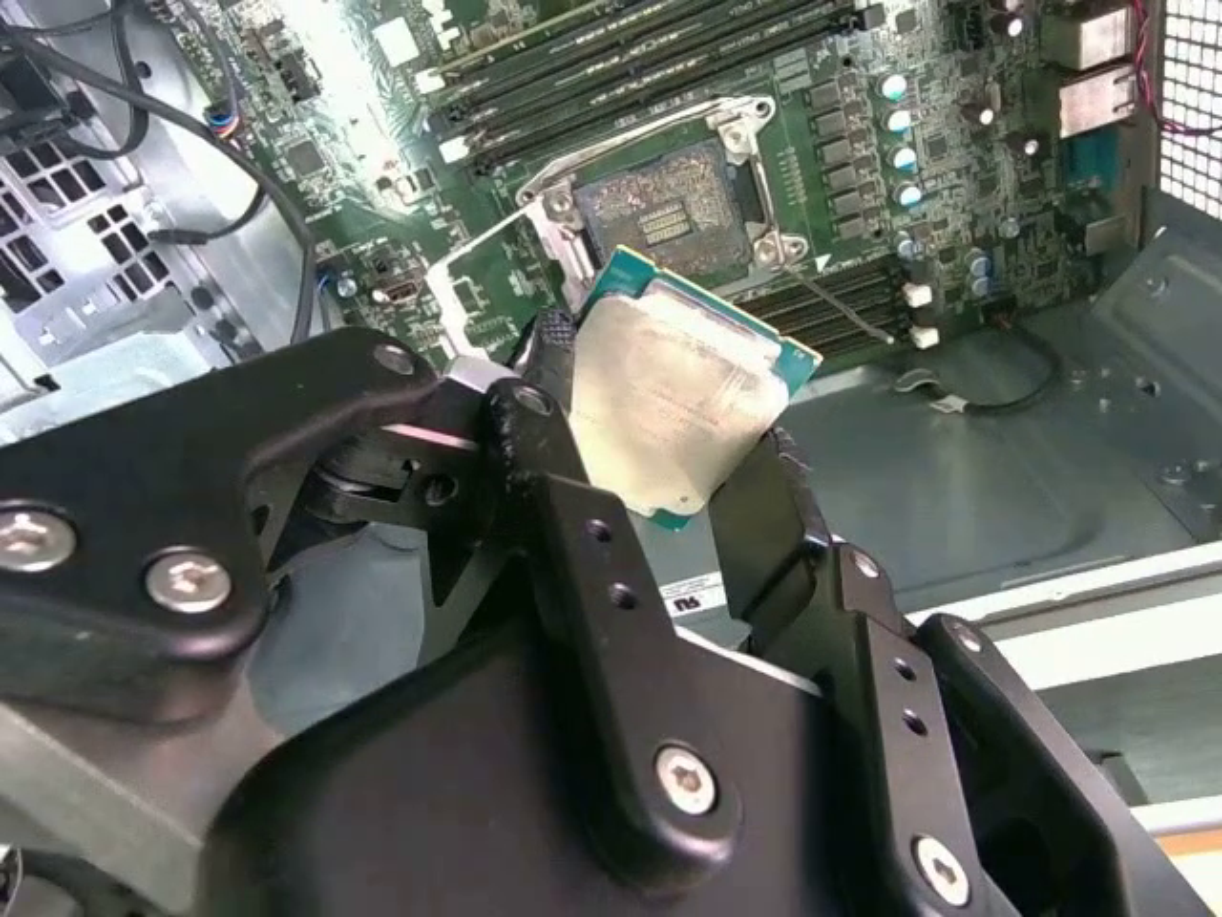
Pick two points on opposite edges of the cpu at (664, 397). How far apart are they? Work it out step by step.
True span ≈ 4.1 cm
Edges: (573, 345), (751, 446)
Apparent span = √((751 - 573)² + (446 - 345)²) = 205 px
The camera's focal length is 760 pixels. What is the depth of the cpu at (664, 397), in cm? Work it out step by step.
Distance = focal length × true span / apparent span = 760 × 4.1 / 205 = 15.2 cm
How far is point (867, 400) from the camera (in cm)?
32.4
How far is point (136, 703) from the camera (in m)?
0.057
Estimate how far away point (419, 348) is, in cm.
33.6
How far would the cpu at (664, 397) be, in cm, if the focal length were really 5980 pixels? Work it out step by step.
Distance = focal length × true span / apparent span = 5980 × 4.1 / 205 = 119.6 cm
